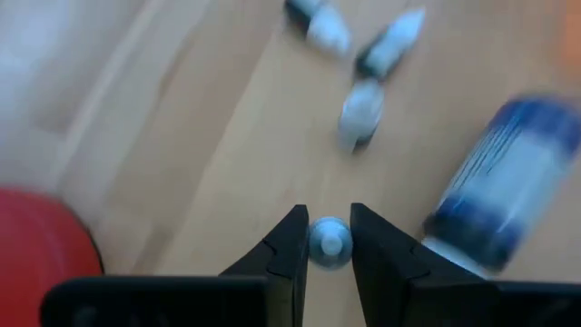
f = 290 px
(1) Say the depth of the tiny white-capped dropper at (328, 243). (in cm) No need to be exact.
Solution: 9 cm
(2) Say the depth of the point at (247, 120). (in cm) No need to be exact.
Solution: 17 cm
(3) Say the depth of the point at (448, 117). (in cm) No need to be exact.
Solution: 16 cm
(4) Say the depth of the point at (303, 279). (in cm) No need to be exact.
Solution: 8 cm
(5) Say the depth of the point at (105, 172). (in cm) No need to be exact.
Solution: 17 cm
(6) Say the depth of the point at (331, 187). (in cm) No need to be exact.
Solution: 15 cm
